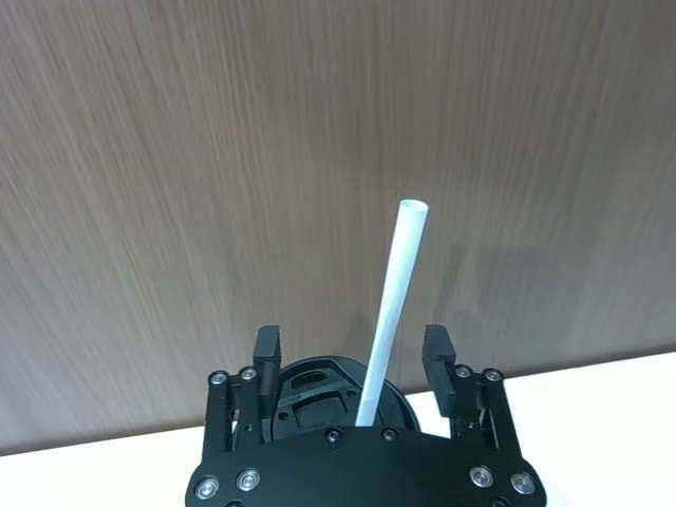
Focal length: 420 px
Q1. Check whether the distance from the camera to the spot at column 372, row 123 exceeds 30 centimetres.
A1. No

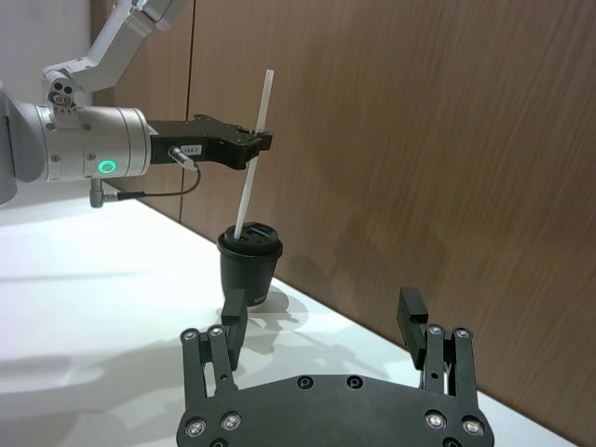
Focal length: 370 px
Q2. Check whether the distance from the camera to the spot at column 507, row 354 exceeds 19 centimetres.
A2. Yes

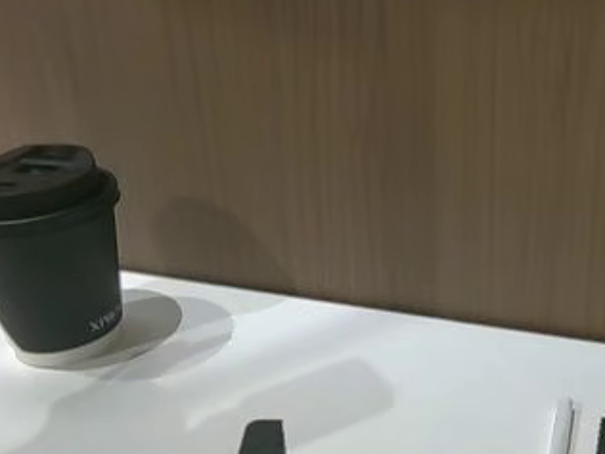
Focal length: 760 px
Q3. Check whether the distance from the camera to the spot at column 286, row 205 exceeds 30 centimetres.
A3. Yes

